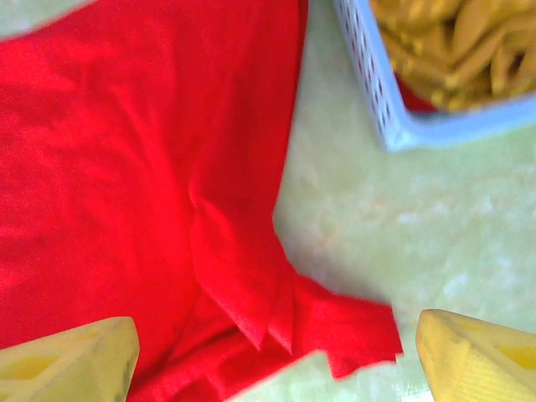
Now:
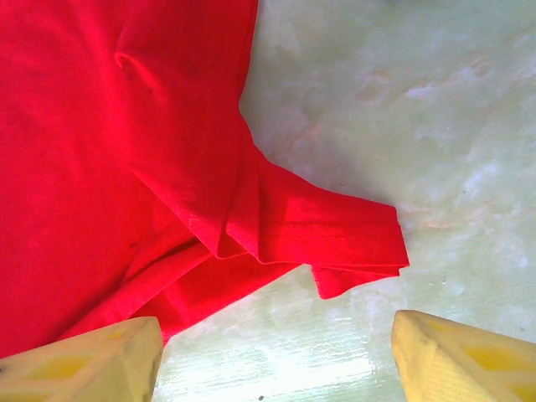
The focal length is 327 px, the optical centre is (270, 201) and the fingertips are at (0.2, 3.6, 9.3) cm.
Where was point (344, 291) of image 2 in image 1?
[352, 374]
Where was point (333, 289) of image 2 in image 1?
[344, 372]
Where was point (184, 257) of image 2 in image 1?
[225, 345]
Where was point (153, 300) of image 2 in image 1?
[197, 380]
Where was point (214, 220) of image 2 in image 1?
[260, 323]
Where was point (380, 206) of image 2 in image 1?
[380, 305]
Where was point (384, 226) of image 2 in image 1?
[383, 321]
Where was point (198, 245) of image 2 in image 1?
[237, 336]
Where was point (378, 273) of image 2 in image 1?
[379, 360]
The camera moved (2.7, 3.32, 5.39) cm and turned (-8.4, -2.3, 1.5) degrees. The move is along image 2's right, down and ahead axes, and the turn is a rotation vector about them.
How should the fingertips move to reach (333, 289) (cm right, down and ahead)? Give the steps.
Match in image 1: (344, 372)
Lens distortion: small, but there's too little parallax to triangulate reliably
Depth by eye: about 17.3 cm
Right of the camera = (x - centre x) * depth / focal length = (333 - 270) * 17.3 / 327 = 3.3 cm
Down from the camera = (y - centre y) * depth / focal length = (289 - 201) * 17.3 / 327 = 4.7 cm
Offset = (right, down, depth) - fingertips = (3.3, 4.7, 17.3) - (0.2, 3.6, 9.3) = (3.1, 1.1, 8.0) cm
Between the fingers? no
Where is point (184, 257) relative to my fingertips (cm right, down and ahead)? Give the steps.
Match in image 1: (225, 345)
Lens distortion: small
Without the rotation = (225, 345) rotated by (8.4, 2.3, -1.5) degrees = (243, 291)
Parallax in x = 243 - 184 = 59 px
Pixels from centre = 243 - 270 = -27 px
Depth = (focal length * move right - pixels from centre * move ahead) / parallax = (327 * 2.7 - (-27) * 5.39) / 59 = (882.9 - (-145.53)) / 59 = 1028.43 / 59 = 17.4 cm
Right of the camera = (x - centre x) * depth / focal length = (184 - 270) * 17.4 / 327 = -4.6 cm
Down from the camera = (y - centre y) * depth / focal length = (257 - 201) * 17.4 / 327 = 3.0 cm
Offset = (right, down, depth) - fingertips = (-4.6, 3.0, 17.4) - (0.2, 3.6, 9.3) = (-4.8, -0.6, 8.1) cm
Between the fingers? no
